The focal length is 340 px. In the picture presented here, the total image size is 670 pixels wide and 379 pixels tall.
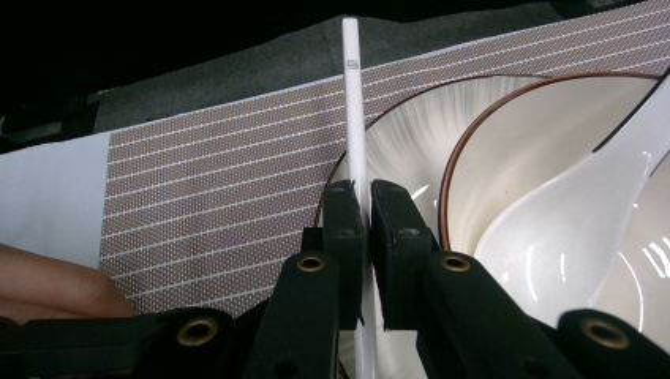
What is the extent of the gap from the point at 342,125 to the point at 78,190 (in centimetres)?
16.8

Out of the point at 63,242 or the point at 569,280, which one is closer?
the point at 569,280

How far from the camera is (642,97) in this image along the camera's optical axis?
0.115 meters

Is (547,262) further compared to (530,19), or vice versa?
(530,19)

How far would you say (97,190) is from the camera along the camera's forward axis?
0.210m

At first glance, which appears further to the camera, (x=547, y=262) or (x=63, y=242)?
(x=63, y=242)

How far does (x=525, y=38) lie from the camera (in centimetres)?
22.8

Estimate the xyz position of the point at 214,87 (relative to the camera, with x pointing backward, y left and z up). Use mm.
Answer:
(-1120, 391, 333)

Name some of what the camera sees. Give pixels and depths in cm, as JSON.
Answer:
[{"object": "white spoon", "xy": [571, 229], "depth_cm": 12.5}, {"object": "small bowl", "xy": [523, 158], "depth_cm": 13.9}, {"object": "white chopstick", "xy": [353, 119], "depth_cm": 11.9}]

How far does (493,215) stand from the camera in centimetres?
13.9

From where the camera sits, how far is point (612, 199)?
0.119 m

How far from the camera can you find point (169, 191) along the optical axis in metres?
0.205

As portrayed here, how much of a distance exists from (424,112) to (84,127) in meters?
1.360

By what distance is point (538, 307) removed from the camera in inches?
4.96

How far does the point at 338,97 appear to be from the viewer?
0.223m

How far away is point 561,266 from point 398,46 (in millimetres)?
1048

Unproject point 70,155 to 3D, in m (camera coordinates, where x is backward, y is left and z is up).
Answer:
(-0.224, 0.173, 0.022)

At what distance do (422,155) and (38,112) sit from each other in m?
1.557
